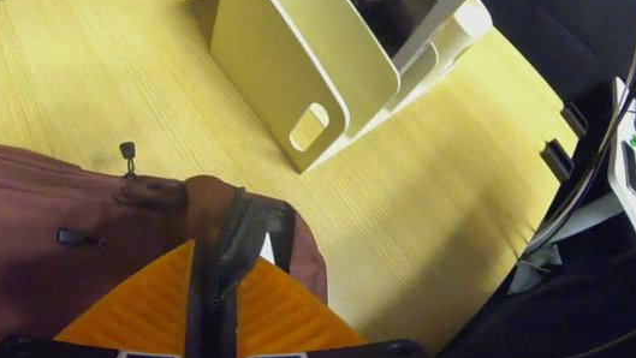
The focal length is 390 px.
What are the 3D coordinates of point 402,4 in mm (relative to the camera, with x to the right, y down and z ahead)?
(98, -193, 354)

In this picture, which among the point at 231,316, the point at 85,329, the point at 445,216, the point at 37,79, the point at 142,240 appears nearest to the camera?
the point at 85,329

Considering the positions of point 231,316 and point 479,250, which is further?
point 479,250

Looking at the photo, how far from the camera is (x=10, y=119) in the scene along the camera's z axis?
1.053 feet

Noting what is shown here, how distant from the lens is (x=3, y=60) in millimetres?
332

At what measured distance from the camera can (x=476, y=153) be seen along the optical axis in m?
0.585

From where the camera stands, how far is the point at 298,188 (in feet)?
1.457

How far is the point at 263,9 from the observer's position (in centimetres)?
32.4

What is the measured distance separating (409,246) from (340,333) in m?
0.400

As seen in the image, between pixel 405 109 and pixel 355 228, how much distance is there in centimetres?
22.0

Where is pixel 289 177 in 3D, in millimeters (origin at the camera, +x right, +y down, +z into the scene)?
(-33, -2, 443)

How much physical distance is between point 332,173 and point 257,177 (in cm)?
9.4

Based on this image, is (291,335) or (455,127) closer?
(291,335)

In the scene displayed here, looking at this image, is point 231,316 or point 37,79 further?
point 37,79

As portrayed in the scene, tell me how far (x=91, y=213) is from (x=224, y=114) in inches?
8.74

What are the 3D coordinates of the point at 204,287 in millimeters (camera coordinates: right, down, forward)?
(-33, 41, 116)

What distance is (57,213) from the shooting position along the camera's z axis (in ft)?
0.810

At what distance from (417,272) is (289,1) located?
0.414 meters

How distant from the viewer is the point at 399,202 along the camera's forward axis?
49.6cm

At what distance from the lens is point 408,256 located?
475 millimetres

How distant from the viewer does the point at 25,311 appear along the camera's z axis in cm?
21.3

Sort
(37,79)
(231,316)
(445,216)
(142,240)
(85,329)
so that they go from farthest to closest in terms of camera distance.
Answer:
1. (445,216)
2. (37,79)
3. (142,240)
4. (231,316)
5. (85,329)

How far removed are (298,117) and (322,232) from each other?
0.152m
